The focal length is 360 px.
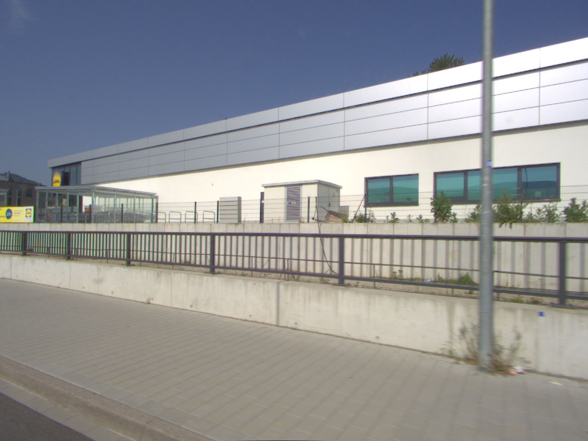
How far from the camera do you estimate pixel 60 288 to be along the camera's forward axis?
8.42m

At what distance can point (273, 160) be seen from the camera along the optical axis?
22.0m

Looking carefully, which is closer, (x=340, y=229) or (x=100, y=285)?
(x=100, y=285)

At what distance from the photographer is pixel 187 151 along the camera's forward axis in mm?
26000

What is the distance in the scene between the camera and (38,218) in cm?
2286

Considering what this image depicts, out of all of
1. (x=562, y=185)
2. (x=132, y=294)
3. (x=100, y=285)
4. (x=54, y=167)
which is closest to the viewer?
(x=132, y=294)

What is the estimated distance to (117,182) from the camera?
31.0 meters

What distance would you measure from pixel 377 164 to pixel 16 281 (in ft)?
50.6

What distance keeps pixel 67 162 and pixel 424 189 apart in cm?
3438

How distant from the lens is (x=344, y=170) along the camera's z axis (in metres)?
19.4

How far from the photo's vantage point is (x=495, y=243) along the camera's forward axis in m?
3.72

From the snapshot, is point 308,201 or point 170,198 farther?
point 170,198

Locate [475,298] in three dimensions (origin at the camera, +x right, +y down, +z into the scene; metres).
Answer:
(4.76, 1.97, 9.65)

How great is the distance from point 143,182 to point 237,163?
1037 centimetres

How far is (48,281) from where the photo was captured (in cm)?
894

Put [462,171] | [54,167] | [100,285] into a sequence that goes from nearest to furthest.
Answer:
[100,285] < [462,171] < [54,167]

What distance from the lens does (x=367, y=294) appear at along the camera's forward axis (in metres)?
10.5

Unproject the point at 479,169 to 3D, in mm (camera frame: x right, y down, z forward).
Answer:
(8083, -2120, 16174)

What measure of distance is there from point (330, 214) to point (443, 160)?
5.92 metres

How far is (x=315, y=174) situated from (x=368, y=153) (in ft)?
10.4

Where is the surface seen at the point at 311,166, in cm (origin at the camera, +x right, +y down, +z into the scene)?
(96, -292, 2055)

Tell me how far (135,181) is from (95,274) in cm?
2379

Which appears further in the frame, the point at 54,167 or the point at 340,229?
the point at 54,167
